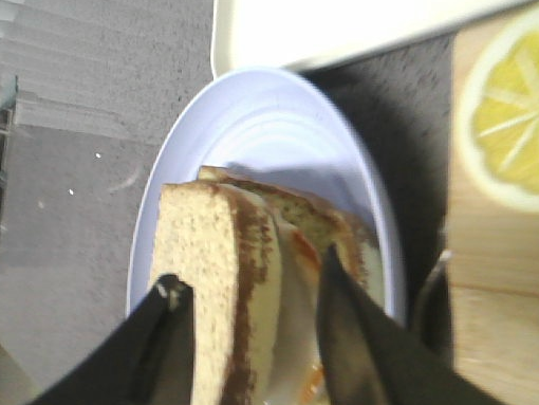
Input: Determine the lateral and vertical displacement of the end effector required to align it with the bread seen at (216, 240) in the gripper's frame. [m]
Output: 0.013 m left and 0.023 m down
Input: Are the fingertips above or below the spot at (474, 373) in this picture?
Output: above
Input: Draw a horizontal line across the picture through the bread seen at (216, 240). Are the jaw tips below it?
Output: yep
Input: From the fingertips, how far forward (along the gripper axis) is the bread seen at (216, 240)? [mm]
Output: 74 mm
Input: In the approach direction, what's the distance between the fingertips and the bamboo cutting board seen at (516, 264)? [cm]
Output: 3.7 cm
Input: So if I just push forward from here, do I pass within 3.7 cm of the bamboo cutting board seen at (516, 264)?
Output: nope
